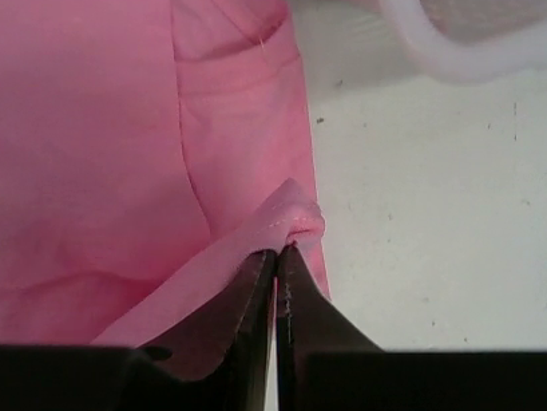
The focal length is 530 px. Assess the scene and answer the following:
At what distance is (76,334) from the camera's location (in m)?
0.237

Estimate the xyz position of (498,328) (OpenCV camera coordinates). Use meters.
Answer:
(0.160, 0.088, 0.365)

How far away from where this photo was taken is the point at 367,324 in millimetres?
315

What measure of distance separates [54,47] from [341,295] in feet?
0.634

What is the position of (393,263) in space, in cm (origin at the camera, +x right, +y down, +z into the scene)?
(7.3, 3.5, 31.3)

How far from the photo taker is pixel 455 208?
0.324m

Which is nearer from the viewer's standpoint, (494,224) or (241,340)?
(241,340)

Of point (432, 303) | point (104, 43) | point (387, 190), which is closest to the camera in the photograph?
point (104, 43)

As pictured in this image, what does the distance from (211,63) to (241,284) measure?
156mm

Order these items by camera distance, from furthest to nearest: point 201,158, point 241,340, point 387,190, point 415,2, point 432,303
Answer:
point 432,303
point 387,190
point 201,158
point 415,2
point 241,340

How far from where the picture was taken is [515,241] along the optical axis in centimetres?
35.3

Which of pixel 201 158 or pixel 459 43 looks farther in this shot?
pixel 201 158

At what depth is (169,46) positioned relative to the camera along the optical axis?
235mm

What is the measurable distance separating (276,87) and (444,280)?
0.170m

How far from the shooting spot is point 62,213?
0.759 feet

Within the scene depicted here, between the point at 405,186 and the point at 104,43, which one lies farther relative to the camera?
the point at 405,186

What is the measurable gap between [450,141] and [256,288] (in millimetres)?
235

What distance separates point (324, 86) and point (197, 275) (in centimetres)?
14.5

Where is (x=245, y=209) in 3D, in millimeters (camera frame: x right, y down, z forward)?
(-14, 2, 266)

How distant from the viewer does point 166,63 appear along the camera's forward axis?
23.6 cm

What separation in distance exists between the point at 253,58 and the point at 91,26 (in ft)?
0.236

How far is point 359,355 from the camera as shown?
3.5cm

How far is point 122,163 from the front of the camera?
23.7 cm
